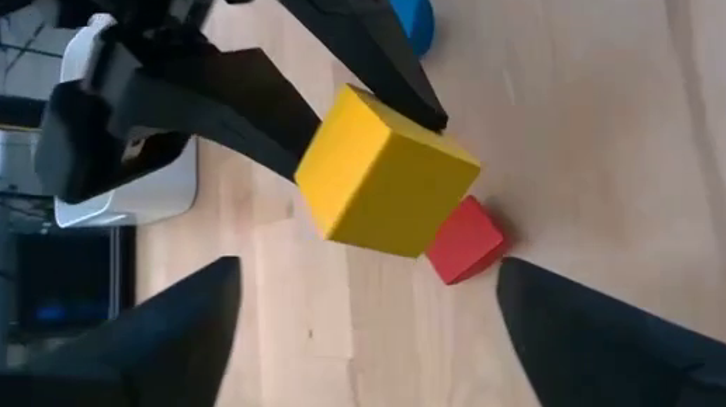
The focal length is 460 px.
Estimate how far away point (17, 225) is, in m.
2.282
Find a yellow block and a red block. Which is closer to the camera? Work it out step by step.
Yellow block: pixel (386, 174), depth ≈ 9.9 cm
Red block: pixel (468, 247), depth ≈ 22.2 cm
Depths: 9.9 < 22.2
Answer: yellow block
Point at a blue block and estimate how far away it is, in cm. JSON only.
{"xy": [412, 4], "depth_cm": 25.6}
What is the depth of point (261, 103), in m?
0.143
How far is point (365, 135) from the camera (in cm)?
10.1
